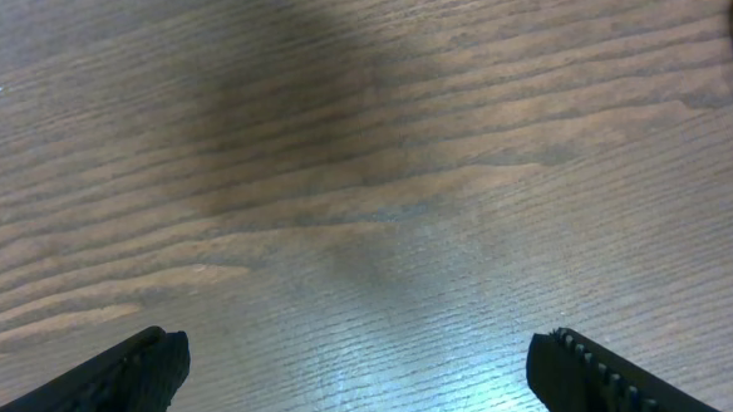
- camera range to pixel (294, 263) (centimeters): 21.1
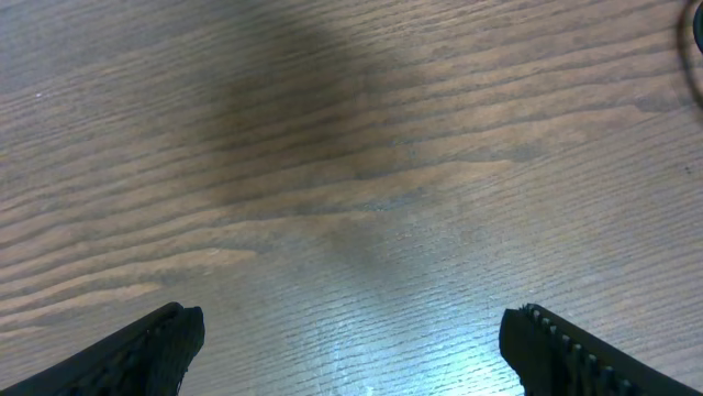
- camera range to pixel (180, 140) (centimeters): 21.6
